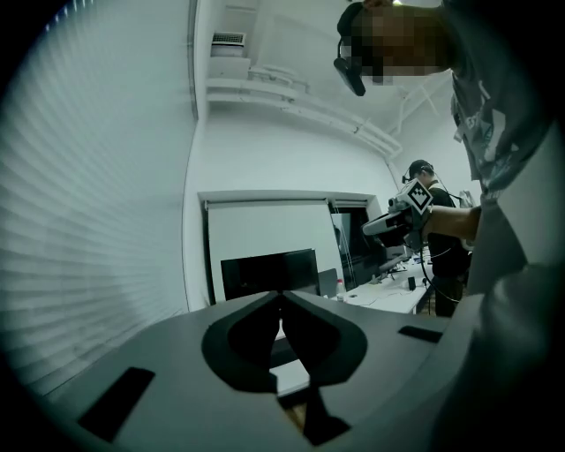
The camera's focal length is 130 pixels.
[request] Looking at this photo, would you say point x=350, y=285 is nearer to the camera than point x=372, y=139? Write 1 for yes and 0 for no.
[reply] 1
[request] Say the depth of point x=364, y=276.
[reply] I'd say 1.48 m.
[request] How far are point x=364, y=276 and point x=398, y=173 from each other?
[reply] roughly 2.43 m
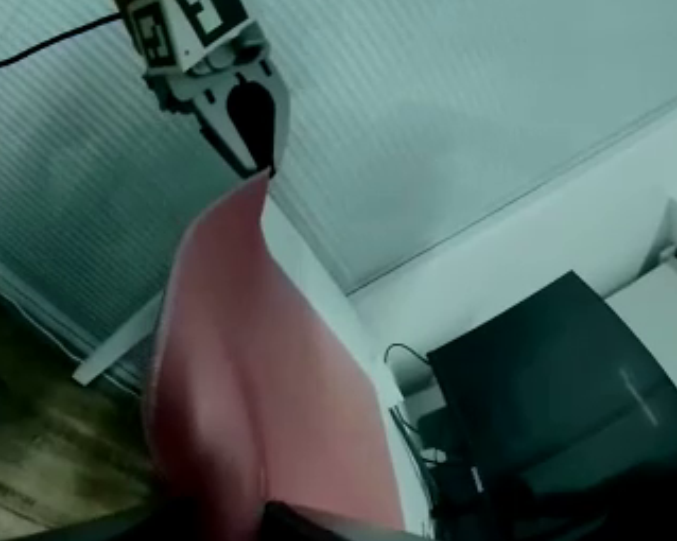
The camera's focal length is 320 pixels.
[request] Say the depth of point x=107, y=393.
[reply] I'd say 0.79 m.
[request] How far are point x=107, y=393 and point x=427, y=85 from each other?
[reply] roughly 1.18 m
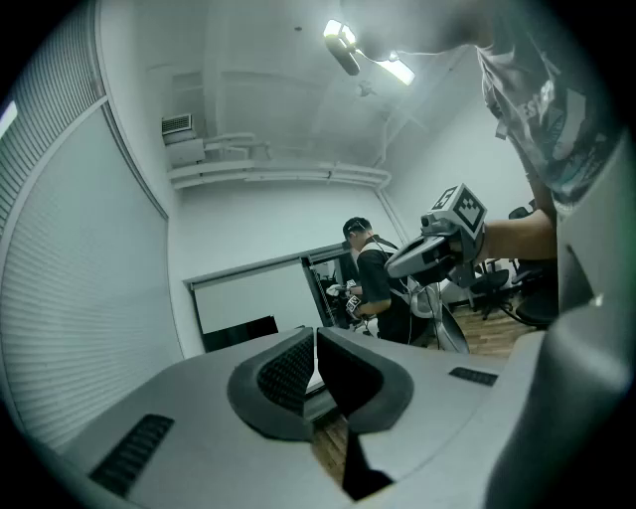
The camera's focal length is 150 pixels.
[request] Say the depth of point x=352, y=188.
[reply] I'd say 2.62 m.
[request] How far are point x=352, y=188 and point x=349, y=168 from each other?
[reply] roughly 0.55 m
